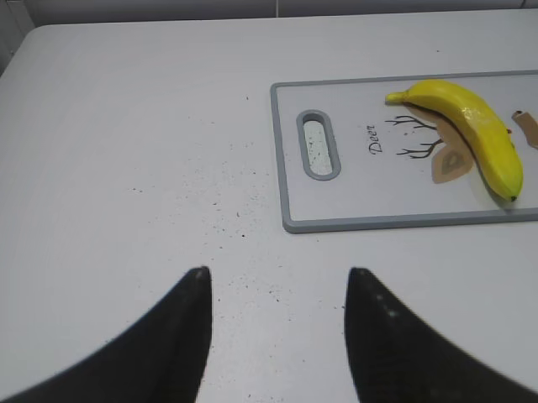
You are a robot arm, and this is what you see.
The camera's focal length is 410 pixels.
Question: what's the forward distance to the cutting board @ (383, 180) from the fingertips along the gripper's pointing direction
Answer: The cutting board @ (383, 180): 29.3 centimetres.

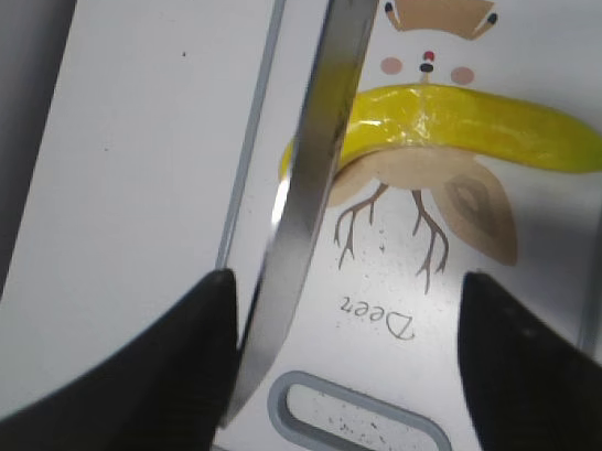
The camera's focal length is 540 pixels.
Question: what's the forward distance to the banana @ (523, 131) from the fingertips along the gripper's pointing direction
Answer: The banana @ (523, 131): 16.5 centimetres.

